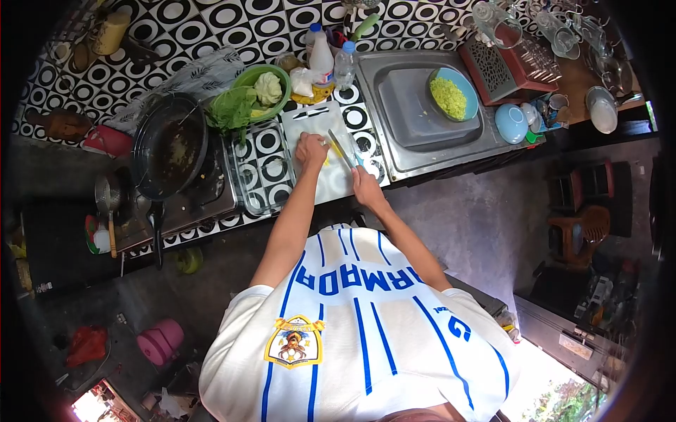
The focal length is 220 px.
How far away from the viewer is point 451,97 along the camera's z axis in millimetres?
586

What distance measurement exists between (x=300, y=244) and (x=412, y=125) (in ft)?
1.774

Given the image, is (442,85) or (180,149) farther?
(442,85)

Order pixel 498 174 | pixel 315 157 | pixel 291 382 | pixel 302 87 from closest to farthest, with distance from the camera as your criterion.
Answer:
1. pixel 291 382
2. pixel 315 157
3. pixel 302 87
4. pixel 498 174

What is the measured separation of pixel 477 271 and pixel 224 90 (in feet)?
7.396

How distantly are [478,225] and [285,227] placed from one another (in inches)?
71.98

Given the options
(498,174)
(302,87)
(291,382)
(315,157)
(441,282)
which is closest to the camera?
(291,382)

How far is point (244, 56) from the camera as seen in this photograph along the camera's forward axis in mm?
522

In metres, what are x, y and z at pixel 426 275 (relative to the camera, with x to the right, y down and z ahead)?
(0.197, 0.157, 0.431)

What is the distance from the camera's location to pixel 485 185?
1.659 metres

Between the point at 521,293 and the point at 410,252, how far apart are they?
2.675 meters

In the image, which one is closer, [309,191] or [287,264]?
[287,264]

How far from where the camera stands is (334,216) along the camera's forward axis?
144.1cm

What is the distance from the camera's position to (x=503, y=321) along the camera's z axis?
667 mm

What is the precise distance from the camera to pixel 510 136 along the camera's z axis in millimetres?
714

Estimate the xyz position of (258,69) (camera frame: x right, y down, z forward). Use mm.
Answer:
(-249, -434, 562)

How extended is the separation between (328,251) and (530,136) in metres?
1.130

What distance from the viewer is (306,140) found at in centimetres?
60.6

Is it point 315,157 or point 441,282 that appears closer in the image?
point 441,282

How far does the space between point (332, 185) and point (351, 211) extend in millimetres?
785

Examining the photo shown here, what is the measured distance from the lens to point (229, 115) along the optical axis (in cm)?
49.2

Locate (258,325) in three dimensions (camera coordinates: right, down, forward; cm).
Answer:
(-9.5, 14.7, 22.0)

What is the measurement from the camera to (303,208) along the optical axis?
0.464 m
